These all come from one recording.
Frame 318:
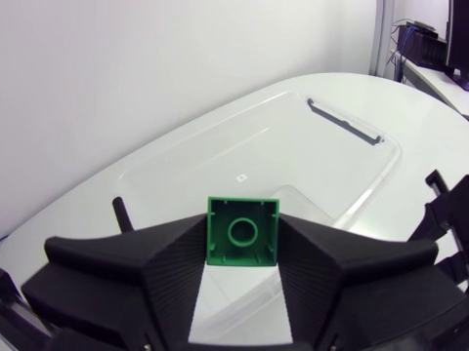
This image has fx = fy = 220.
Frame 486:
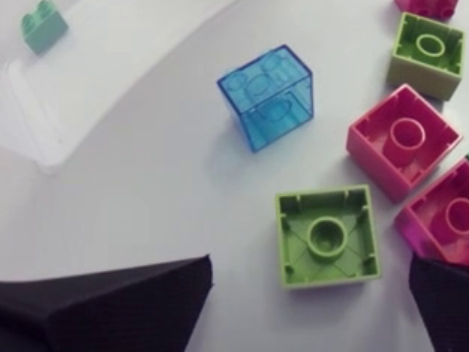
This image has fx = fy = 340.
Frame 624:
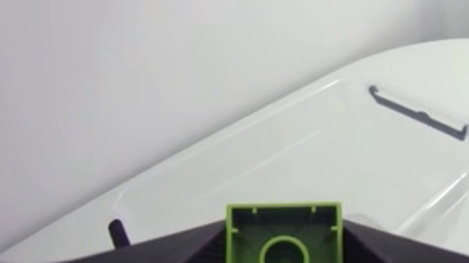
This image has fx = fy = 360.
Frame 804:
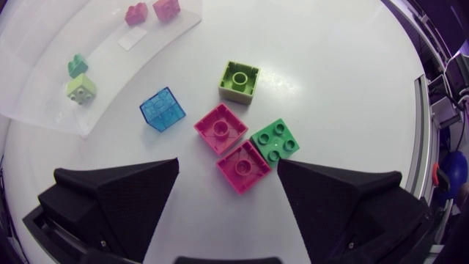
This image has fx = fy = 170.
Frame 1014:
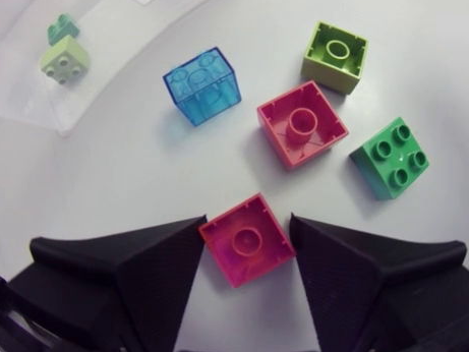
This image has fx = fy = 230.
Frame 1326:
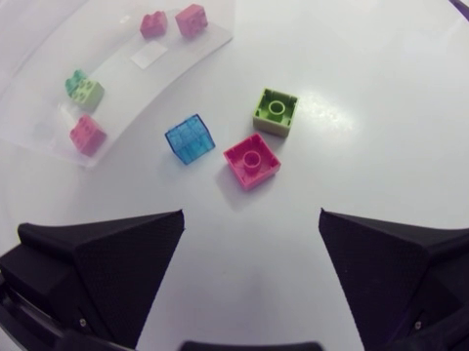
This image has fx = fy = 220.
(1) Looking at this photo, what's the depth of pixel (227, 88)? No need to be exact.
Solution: Approx. 21 cm
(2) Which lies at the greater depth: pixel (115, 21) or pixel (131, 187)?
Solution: Pixel (115, 21)
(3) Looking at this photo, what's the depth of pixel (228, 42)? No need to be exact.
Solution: Approx. 22 cm
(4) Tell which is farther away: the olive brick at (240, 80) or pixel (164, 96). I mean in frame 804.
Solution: The olive brick at (240, 80)
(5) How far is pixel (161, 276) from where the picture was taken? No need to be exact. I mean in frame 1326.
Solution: Approx. 8 cm
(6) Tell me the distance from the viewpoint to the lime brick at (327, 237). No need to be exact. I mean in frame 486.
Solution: Approx. 11 cm
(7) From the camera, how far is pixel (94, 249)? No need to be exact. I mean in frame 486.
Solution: Approx. 15 cm
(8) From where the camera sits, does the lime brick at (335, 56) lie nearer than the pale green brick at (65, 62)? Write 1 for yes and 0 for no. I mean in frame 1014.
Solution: 1
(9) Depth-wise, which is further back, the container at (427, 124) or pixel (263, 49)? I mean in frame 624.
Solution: Pixel (263, 49)
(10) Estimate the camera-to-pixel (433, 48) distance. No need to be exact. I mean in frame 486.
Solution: Approx. 13 cm
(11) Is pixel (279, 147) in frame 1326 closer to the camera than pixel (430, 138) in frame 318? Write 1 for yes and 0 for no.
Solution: 1
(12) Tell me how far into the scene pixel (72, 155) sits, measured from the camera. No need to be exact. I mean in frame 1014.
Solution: Approx. 14 cm
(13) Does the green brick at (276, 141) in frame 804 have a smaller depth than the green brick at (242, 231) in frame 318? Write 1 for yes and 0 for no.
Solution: 0
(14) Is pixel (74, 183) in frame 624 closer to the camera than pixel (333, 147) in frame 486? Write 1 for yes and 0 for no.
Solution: 0
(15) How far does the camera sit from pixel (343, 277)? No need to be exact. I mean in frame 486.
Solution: Approx. 10 cm
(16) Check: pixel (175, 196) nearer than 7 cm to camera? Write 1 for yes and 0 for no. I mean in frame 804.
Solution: 0
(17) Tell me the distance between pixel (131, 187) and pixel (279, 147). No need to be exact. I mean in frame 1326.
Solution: Approx. 14 cm
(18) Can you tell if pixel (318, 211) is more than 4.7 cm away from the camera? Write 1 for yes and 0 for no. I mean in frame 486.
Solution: 1
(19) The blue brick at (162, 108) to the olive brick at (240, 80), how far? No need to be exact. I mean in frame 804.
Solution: Approx. 8 cm
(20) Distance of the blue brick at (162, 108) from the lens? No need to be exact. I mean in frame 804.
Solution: Approx. 13 cm
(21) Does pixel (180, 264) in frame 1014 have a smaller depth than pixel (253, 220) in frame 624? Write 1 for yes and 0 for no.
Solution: 1
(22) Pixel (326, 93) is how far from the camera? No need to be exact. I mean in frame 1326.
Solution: Approx. 20 cm
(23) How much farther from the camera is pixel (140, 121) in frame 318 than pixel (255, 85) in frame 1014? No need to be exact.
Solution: 39 cm
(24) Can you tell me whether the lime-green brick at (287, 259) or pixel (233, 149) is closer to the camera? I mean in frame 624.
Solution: The lime-green brick at (287, 259)
